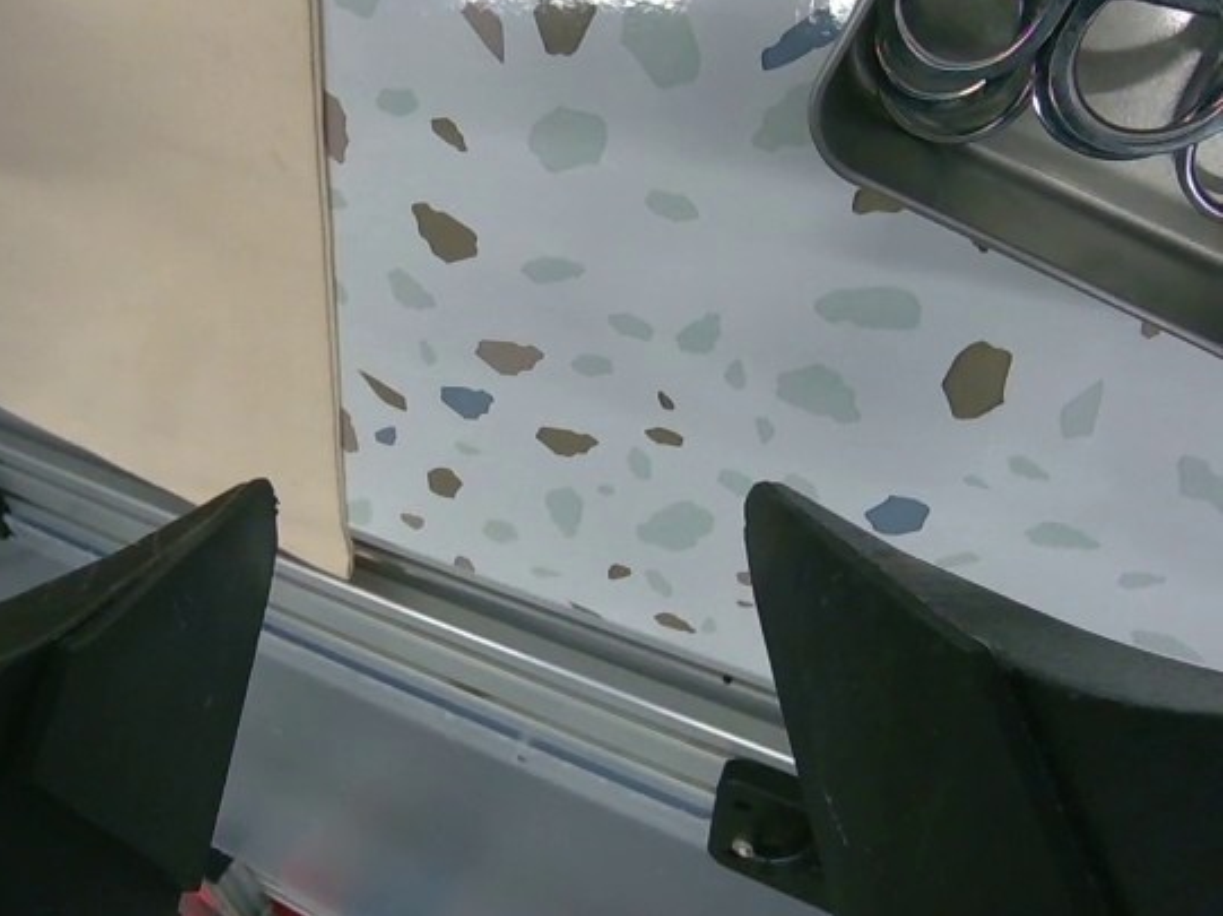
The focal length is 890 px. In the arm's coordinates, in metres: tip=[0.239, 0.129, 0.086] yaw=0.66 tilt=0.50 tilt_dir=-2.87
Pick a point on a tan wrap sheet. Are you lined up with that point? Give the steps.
Tan wrap sheet: pixel (71, 16)
Spot straight below the gripper: (668, 269)
Gap right in the picture ≈ -0.170 m
Gap up in the picture ≈ 0.036 m
Picture right, in the arm's axes = (cos(yaw), sin(yaw)) = (cos(0.66), sin(0.66)) = (0.790, 0.613)
Picture up, in the arm's axes = (-sin(yaw), cos(yaw)) = (-0.613, 0.790)
Move = gap right * picture right + gap up * picture up = -0.170 * (0.790, 0.613) + 0.036 * (-0.613, 0.790) = (-0.156, -0.076) m
New position = tip + move = (0.239, 0.129) + (-0.156, -0.076) = (0.083, 0.053) m
Length of the move = sqrt((-0.156)^2 + (-0.076)^2) = 0.174 m
Lined up (within 0.02 m)? 0.174 >= 0.02, so no
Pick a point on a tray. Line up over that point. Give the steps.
Tray: pixel (1111, 229)
Spot straight below the gripper: (668, 269)
Gap right in the picture ≈ 0.079 m
Gap up in the picture ≈ 0.033 m
Picture right, in the arm's axes = (cos(yaw), sin(yaw)) = (cos(0.66), sin(0.66)) = (0.790, 0.613)
Picture up, in the arm's axes = (-sin(yaw), cos(yaw)) = (-0.613, 0.790)
Move = gap right * picture right + gap up * picture up = 0.079 * (0.790, 0.613) + 0.033 * (-0.613, 0.790) = (0.042, 0.074) m
New position = tip + move = (0.239, 0.129) + (0.042, 0.074) = (0.281, 0.203) m
Length of the move = sqrt(0.042^2 + 0.074^2) = 0.085 m
Lined up to begin with (within 0.02 m)? 0.085 >= 0.02, so no
